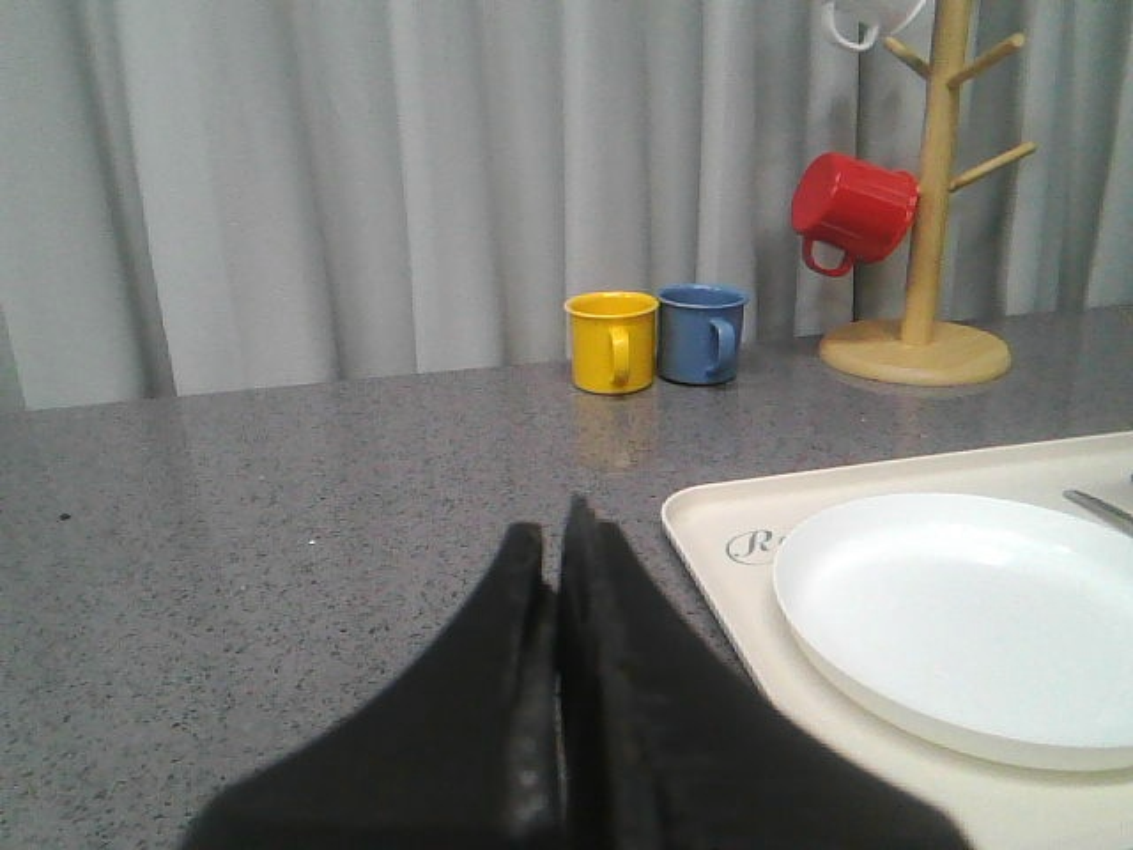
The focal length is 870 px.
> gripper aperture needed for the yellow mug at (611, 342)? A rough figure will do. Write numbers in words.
three inches
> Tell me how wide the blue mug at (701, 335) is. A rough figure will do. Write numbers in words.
three inches
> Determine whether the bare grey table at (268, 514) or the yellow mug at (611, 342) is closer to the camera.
the bare grey table
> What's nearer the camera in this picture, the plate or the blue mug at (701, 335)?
the plate
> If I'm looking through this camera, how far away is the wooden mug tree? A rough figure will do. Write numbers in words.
twenty-seven inches
